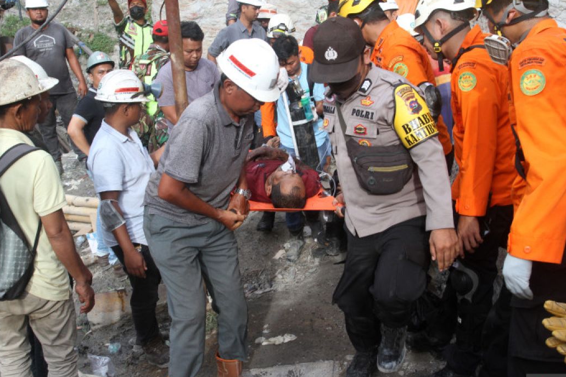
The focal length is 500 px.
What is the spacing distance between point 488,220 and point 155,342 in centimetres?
266

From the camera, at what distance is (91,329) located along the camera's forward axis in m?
4.49

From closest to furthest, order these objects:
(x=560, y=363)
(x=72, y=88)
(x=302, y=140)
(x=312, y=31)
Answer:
(x=560, y=363) → (x=302, y=140) → (x=312, y=31) → (x=72, y=88)

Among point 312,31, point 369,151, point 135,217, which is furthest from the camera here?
point 312,31

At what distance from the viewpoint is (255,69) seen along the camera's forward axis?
2.64 meters

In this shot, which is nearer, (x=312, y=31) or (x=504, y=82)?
(x=504, y=82)

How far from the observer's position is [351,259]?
9.81 ft

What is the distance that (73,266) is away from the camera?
9.06 ft

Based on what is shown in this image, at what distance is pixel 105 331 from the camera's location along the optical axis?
4468 mm

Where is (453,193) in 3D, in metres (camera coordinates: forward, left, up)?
(2.96, -1.01, -0.03)

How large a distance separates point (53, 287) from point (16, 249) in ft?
1.02

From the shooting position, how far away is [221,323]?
313 cm

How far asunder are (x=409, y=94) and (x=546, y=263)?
1.06m

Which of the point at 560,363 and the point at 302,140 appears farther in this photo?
the point at 302,140

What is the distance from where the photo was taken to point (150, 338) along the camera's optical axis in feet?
13.0

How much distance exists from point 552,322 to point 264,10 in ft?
21.4

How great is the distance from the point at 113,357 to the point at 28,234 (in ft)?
6.09

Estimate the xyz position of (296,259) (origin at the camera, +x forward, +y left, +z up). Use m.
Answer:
(5.10, -0.13, -0.72)

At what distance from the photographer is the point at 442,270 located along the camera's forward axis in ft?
9.64

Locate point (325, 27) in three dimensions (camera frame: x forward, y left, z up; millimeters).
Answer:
(2688, -231, 870)

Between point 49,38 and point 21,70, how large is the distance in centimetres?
528

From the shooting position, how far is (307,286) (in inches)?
181

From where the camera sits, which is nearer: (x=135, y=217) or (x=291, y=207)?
(x=135, y=217)
